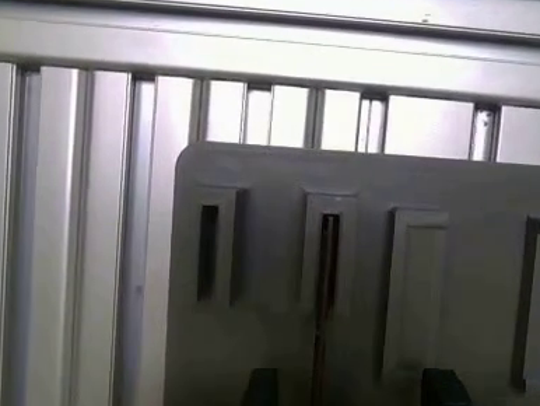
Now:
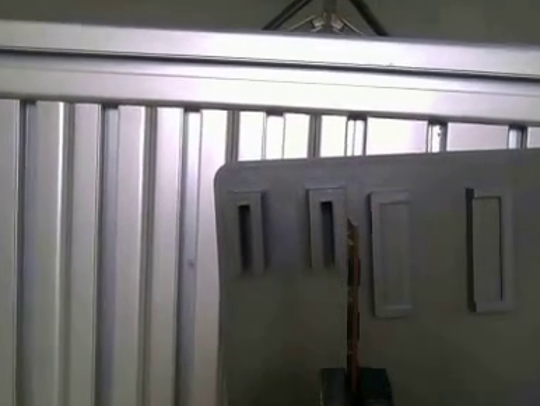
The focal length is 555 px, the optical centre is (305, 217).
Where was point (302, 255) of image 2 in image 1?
[292, 286]
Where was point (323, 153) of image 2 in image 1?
[327, 143]
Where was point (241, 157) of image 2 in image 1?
[212, 141]
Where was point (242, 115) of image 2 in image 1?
[214, 86]
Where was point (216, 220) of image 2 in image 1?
[171, 232]
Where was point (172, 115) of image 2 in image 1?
[116, 83]
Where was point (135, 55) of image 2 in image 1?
out of view
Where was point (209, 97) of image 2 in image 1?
[169, 59]
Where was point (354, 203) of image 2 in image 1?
[369, 221]
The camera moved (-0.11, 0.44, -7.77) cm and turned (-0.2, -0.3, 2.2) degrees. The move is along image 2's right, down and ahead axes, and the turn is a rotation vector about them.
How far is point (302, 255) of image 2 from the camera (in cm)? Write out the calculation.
Same point in image 1: (292, 286)
Lens distortion: small
With the camera's turn undone = (292, 286) rotated by (0.2, 0.3, -2.2) degrees = (298, 284)
Shift in y = 284 - 255 = 29 px
Pixels from centre = 284 - 217 = 67 px
Depth = (focal length × move down - pixels from centre × move ahead) / shift = (555 × 0.44 - 67 × (-7.77)) / 29 = (244.2 - (-520.59)) / 29 = 764.79 / 29 = 26.4 cm
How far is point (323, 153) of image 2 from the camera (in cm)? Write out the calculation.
Same point in image 1: (327, 143)
Lens distortion: small
With the camera's turn undone = (327, 143) rotated by (0.2, 0.3, -2.2) degrees = (327, 140)
Shift in y = 140 - 153 = -13 px
Pixels from centre = 140 - 217 = -77 px
Depth = (focal length × move down - pixels from centre × move ahead) / shift = (555 × 0.44 - (-77) × (-7.77)) / (-13) = (244.2 - 598.29) / (-13) = -354.09 / (-13) = 27.2 cm
